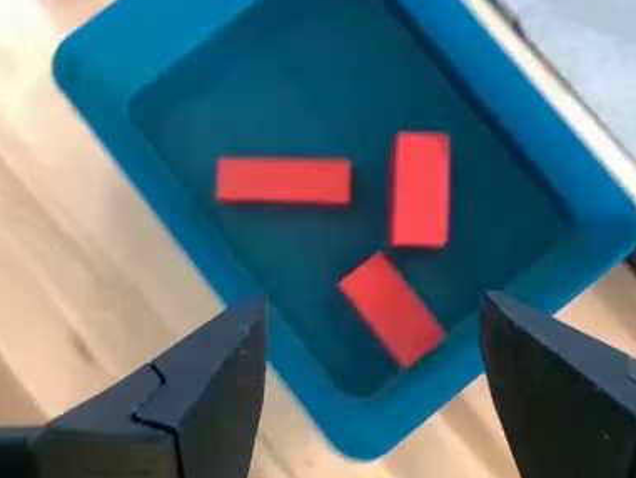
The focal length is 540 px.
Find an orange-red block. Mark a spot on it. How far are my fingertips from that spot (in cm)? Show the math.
Where the fingertips would meet: at (378, 315), depth: about 10.9 cm
Orange-red block: at (256, 179), depth: about 30.9 cm
Ahead = object depth - fingertip depth = 30.9 - 10.9 = 20.0 cm
Right of the fingertips: about -5.0 cm
Down from the fingertips: about -4.3 cm
Straight-line distance = sqrt(ahead^2 + right^2 + down^2) = sqrt(20.0^2 + (-5.0)^2 + (-4.3)^2) = 21.1 cm
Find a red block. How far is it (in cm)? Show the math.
Pixel: (393, 310)
Opposite edges: (359, 266), (425, 352)
Size in pixels = sqrt((425 - 359)^2 + (352 - 266)^2) = 108 px
True size: about 6.0 cm
Depth = focal length * true size / size in pixels = 540 * 6.0 / 108 = 30.0 cm
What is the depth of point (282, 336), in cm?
30.6
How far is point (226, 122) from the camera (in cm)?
33.1
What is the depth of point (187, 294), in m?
0.322
